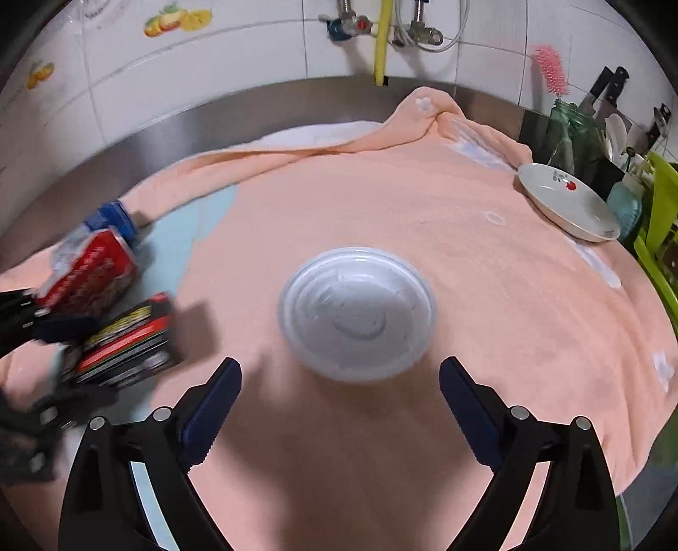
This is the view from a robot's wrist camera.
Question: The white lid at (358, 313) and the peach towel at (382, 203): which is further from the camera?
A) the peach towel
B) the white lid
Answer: A) the peach towel

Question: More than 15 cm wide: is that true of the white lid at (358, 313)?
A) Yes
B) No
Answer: B) No

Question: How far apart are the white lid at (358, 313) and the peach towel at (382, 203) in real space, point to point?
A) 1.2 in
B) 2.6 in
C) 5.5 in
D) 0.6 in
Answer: C) 5.5 in

